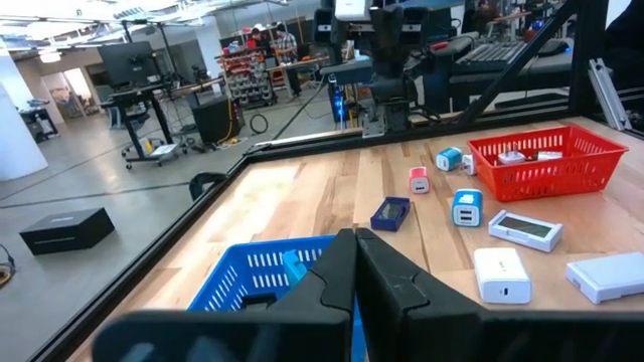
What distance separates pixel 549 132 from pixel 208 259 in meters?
0.524

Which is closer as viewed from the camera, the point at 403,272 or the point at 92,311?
the point at 403,272

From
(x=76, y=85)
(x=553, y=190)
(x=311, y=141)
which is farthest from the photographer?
(x=76, y=85)

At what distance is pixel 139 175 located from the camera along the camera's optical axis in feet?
12.416

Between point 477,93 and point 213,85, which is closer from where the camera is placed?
point 477,93

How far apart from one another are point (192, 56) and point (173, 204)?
285.7 centimetres

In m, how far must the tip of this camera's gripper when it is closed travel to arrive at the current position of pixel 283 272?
0.251

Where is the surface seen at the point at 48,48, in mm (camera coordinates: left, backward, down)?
(3749, -4376, -1838)

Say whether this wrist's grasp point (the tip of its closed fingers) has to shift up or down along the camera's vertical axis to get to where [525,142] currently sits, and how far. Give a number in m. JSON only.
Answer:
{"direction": "up", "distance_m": 0.082}

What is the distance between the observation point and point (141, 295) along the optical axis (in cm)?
39.5

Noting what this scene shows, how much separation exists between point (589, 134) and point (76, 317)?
2.184 feet

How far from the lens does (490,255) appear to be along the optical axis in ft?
0.984

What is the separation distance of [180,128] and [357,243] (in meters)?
4.996

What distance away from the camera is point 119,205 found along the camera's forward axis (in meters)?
3.051

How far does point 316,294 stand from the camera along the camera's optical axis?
2.47 inches

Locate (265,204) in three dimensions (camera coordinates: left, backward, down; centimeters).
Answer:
(10.3, -56.4, 3.6)

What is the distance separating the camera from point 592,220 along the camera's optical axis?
0.355 metres

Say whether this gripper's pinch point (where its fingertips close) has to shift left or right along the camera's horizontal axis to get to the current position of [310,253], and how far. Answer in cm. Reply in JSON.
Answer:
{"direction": "left", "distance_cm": 2.5}

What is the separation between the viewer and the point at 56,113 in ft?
15.375

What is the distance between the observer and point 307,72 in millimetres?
5339

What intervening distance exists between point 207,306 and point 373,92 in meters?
0.556

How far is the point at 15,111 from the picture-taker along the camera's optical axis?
4122 mm

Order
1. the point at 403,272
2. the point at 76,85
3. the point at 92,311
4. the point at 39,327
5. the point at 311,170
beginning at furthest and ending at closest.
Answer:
1. the point at 76,85
2. the point at 39,327
3. the point at 311,170
4. the point at 92,311
5. the point at 403,272

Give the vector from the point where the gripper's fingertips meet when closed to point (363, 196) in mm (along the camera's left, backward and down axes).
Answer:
(-51, -408, 1)

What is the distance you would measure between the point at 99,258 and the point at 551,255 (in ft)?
8.632

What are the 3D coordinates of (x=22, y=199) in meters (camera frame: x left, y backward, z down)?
(3.497, -3.728, 0.181)

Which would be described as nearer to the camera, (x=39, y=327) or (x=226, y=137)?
(x=39, y=327)
